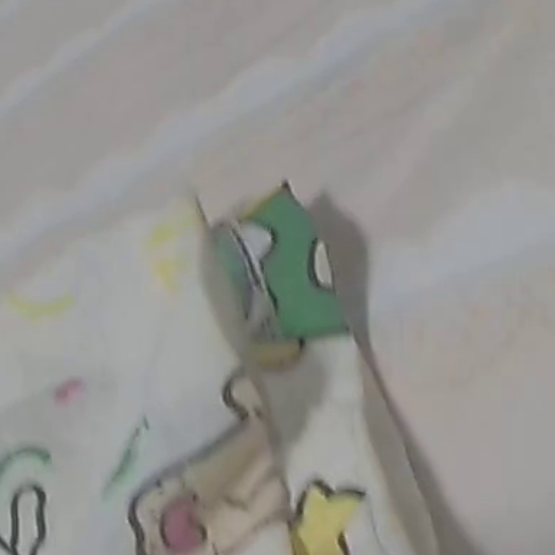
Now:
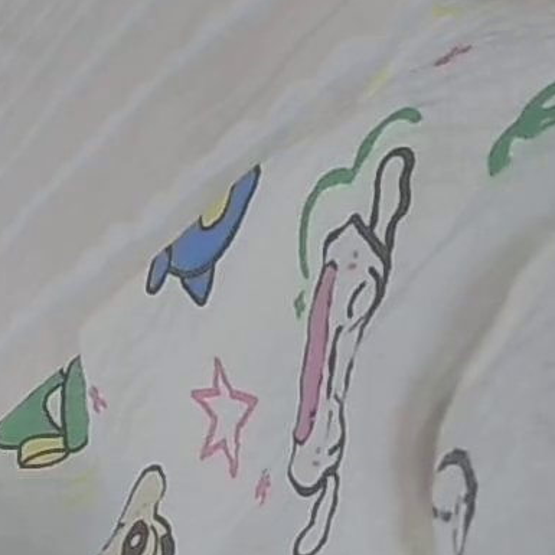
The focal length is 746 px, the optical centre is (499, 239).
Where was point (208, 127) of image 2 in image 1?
[204, 70]
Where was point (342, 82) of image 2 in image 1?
[445, 7]
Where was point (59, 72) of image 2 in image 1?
out of view
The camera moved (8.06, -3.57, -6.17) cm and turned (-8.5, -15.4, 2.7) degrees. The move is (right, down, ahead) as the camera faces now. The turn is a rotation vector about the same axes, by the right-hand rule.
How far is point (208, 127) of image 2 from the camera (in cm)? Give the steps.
In image 1: (204, 70)
Lens distortion: too large to triangulate
Depth ≈ 27.8 cm
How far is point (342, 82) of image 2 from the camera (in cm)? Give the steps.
In image 1: (445, 7)
Lens distortion: too large to triangulate
Depth ≈ 23.1 cm
